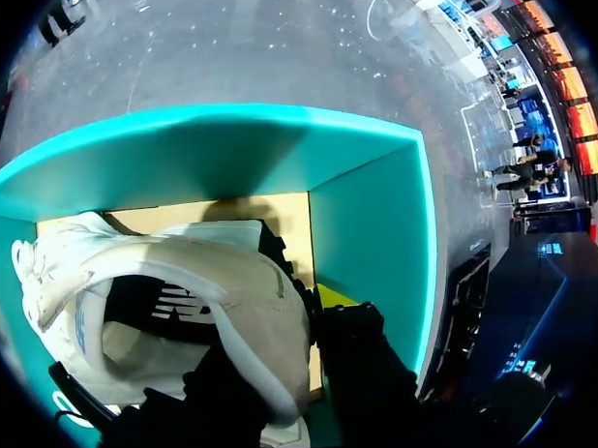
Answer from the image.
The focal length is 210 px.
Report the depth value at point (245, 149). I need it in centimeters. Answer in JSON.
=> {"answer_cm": 7.3}
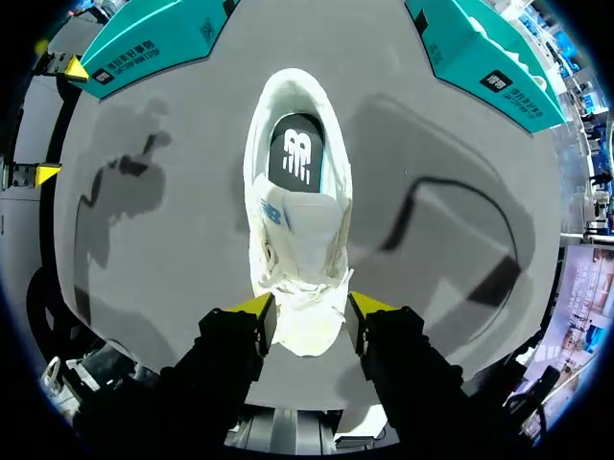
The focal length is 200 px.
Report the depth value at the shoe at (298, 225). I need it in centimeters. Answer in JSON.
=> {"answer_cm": 12.3}
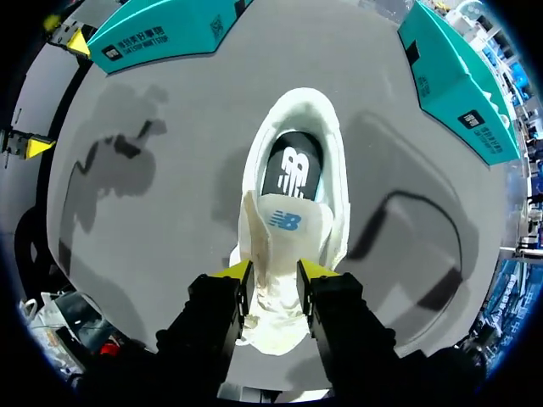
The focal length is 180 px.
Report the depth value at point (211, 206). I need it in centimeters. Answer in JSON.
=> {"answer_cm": 22.3}
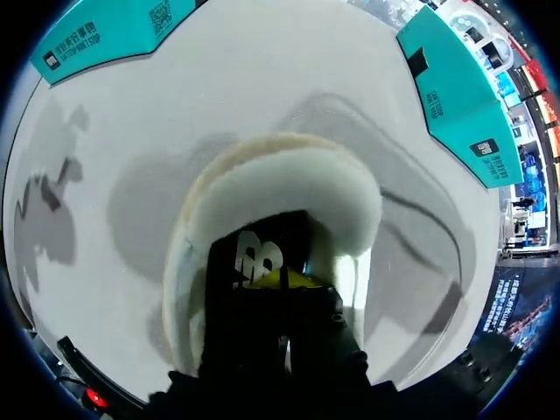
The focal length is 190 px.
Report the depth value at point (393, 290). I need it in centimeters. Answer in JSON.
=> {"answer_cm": 16.4}
